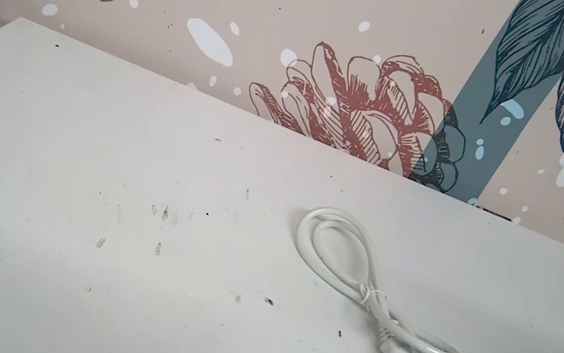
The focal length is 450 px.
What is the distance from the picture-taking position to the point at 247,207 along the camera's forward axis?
0.389 meters

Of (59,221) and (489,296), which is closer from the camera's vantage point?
(59,221)

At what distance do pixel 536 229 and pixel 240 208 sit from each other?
42.7 centimetres

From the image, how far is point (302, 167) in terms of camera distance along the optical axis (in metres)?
0.481

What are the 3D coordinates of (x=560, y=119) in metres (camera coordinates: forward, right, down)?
(0.572, 0.299, -0.058)

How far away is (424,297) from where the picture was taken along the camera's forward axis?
40.3cm

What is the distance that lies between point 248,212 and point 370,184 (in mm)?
181

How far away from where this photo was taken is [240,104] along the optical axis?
1.815 ft

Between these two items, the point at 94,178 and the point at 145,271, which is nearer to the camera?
the point at 145,271

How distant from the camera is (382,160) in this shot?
1.938ft

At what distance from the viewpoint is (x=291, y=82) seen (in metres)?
0.543

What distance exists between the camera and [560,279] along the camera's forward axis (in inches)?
20.83

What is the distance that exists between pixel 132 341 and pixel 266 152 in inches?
10.43

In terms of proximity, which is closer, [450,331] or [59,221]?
[59,221]

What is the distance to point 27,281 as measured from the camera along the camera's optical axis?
0.242 metres

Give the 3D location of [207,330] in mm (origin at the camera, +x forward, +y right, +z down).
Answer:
(275, -47, 89)

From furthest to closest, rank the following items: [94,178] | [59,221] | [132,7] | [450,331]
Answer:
[132,7] → [450,331] → [94,178] → [59,221]

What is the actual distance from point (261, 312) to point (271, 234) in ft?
0.263

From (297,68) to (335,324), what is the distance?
29.6 centimetres

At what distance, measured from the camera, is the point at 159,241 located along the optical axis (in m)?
0.314

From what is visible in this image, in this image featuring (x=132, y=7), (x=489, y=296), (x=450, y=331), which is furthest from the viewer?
(x=132, y=7)

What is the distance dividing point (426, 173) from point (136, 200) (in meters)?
0.386

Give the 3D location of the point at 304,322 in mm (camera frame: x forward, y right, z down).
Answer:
(319, 13, 94)
